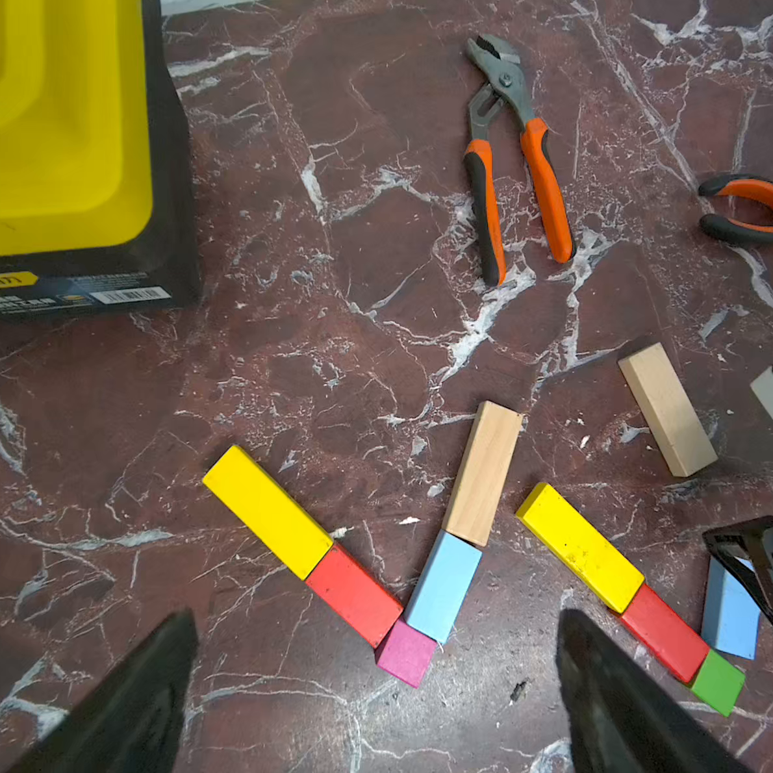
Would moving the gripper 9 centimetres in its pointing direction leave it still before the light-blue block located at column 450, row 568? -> Yes
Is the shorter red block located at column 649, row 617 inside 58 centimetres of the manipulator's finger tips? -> Yes
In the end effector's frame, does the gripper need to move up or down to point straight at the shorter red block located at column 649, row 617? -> You'd move down.
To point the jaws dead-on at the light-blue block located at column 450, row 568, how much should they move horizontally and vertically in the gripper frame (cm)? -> Move the gripper 5.1 centimetres to the right and 14.7 centimetres down.
